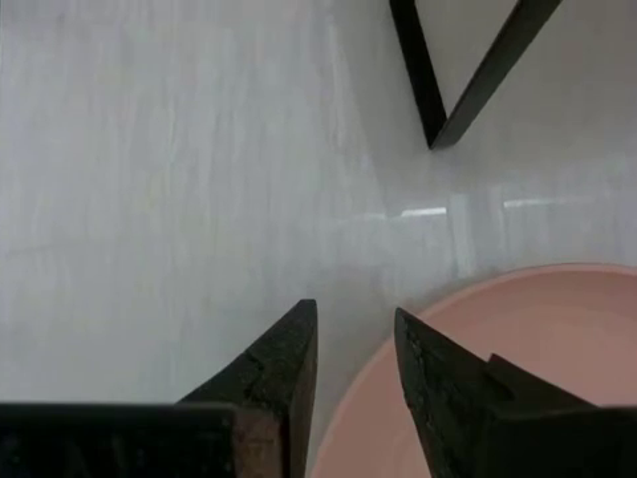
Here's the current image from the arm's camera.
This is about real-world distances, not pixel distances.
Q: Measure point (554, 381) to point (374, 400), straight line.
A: about 71 mm
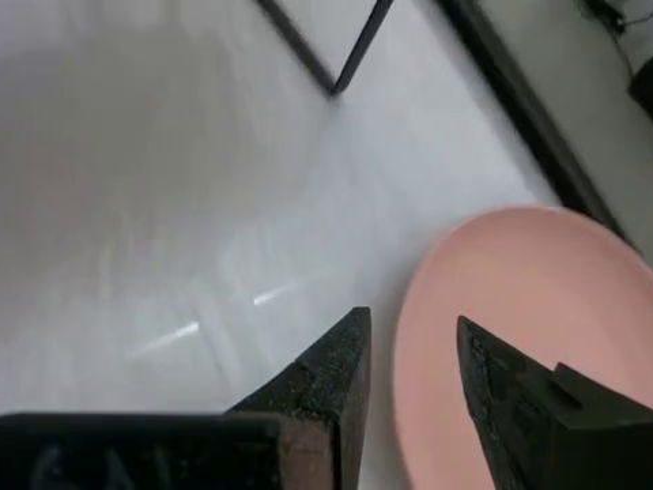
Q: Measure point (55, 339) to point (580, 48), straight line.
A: about 1646 mm
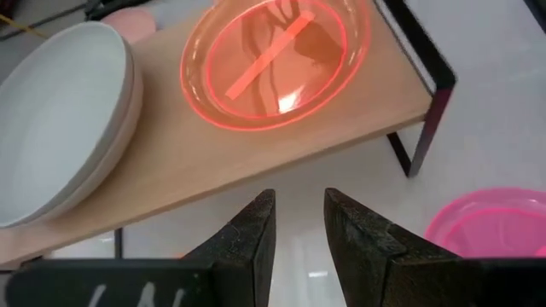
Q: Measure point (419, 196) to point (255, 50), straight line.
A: about 223 mm
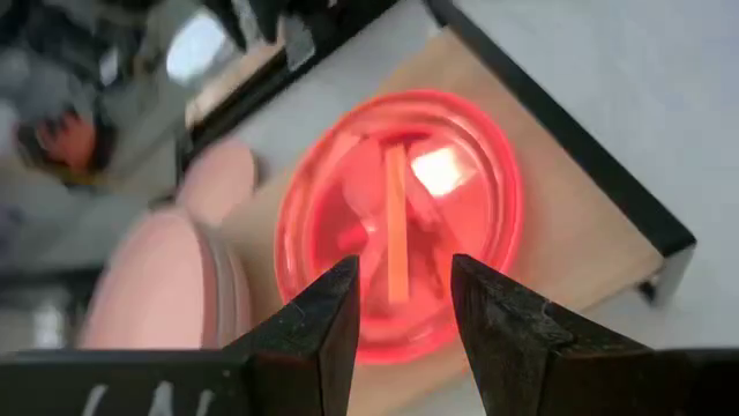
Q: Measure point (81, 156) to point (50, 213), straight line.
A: about 717 mm
